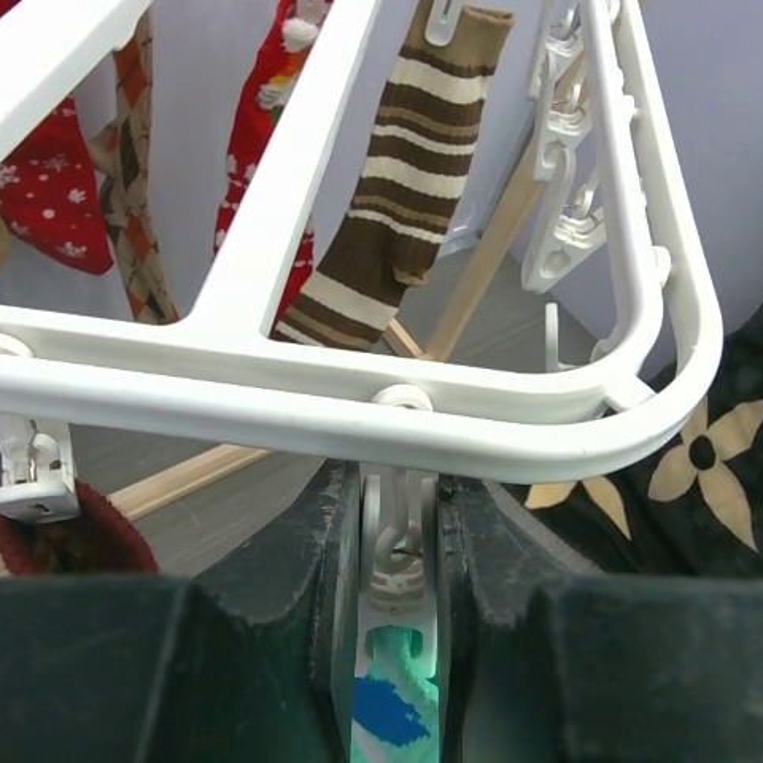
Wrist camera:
the brown striped sock @ 399,191 distance (gripper tips) (centimetres) = 32
white clip position in the image = 393,576
